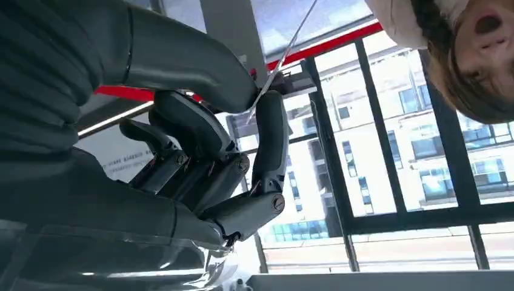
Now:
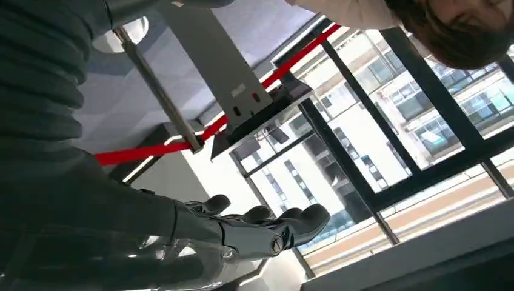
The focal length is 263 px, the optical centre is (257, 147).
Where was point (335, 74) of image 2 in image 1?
[362, 88]
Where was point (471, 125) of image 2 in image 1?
[474, 185]
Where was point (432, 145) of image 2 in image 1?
[430, 190]
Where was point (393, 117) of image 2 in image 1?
[403, 151]
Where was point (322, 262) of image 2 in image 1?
[280, 261]
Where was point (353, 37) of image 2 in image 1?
[392, 57]
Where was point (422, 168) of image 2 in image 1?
[409, 209]
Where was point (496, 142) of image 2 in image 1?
[491, 211]
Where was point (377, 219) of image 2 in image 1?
[346, 241]
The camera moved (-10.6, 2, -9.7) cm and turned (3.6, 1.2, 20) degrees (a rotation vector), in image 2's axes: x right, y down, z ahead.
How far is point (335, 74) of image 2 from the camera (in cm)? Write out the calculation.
In image 1: (362, 88)
Lens distortion: small
Without the rotation = (362, 88) rotated by (-3.6, -1.2, -20) degrees = (331, 75)
Parallax in x = 331 - 335 = -4 px, too small to triangulate
Depth by eye ≈ 334.9 cm
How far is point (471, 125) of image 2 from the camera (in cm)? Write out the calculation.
In image 1: (474, 185)
Lens distortion: small
Without the rotation = (474, 185) rotated by (-3.6, -1.2, -20) degrees = (468, 126)
Parallax in x = 468 - 471 = -3 px, too small to triangulate
Depth by eye ≈ 264.7 cm
